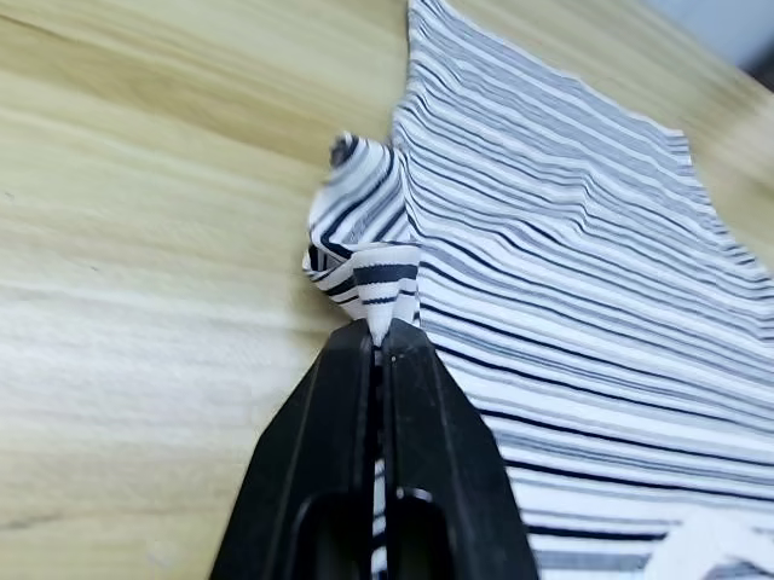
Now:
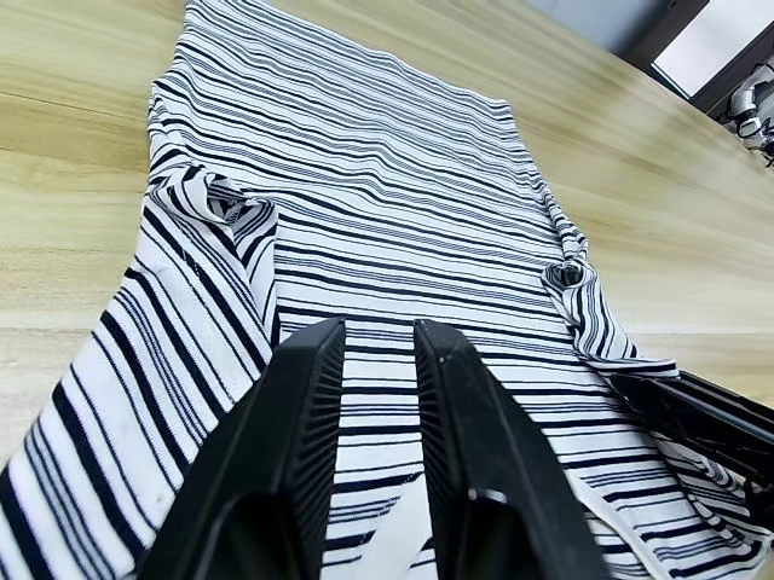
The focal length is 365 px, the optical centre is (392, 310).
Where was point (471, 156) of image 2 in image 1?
[655, 190]
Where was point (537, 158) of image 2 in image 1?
[713, 198]
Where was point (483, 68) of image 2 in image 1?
[651, 94]
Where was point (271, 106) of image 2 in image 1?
[485, 129]
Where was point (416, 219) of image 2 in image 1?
[620, 256]
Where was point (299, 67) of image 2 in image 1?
[502, 88]
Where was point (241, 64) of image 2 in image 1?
[457, 84]
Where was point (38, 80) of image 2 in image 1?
[309, 89]
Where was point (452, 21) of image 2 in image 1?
[618, 42]
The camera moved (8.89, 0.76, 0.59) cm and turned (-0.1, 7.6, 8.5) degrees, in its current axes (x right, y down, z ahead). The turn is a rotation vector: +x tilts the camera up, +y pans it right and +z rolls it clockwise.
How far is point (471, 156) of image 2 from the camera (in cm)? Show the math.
In image 1: (655, 190)
Lens distortion: small
Without the rotation = (655, 190) rotated by (0.1, -7.6, -8.5) degrees = (569, 167)
Shift in x = 569 - 471 = 98 px
Pixels from centre = 569 - 392 = 177 px
Depth = (focal length · move right - pixels from centre · move ahead) / shift = (365 · 8.89 - 177 · 0.59) / 98 = (3244.85 - 104.43) / 98 = 3140.42 / 98 = 32.0 cm
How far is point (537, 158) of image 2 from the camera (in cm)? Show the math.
In image 1: (713, 198)
Lens distortion: small
Without the rotation = (713, 198) rotated by (0.1, -7.6, -8.5) degrees = (619, 169)
Shift in x = 619 - 537 = 82 px
Pixels from centre = 619 - 392 = 227 px
Depth = (focal length · move right - pixels from centre · move ahead) / shift = (365 · 8.89 - 227 · 0.59) / 82 = (3244.85 - 133.93) / 82 = 3110.92 / 82 = 37.9 cm
